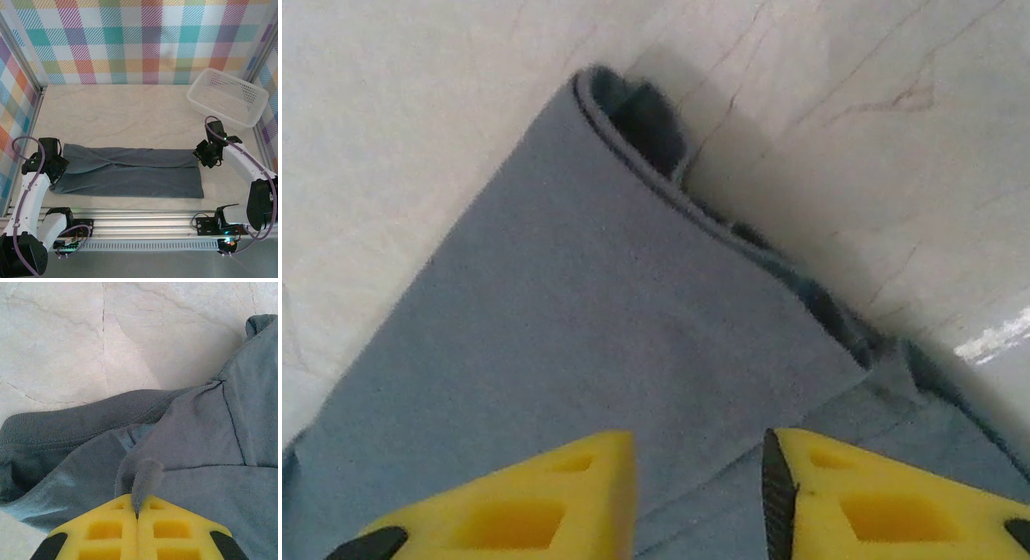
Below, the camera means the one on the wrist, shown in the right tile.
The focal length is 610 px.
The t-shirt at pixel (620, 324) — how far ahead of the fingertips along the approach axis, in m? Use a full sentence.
Only counting the approach direction, the t-shirt at pixel (620, 324) is forward of the fingertip plane by 0.056 metres.
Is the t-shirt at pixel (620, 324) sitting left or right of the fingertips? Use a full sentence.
Relative to the end effector, the t-shirt at pixel (620, 324) falls on the left.
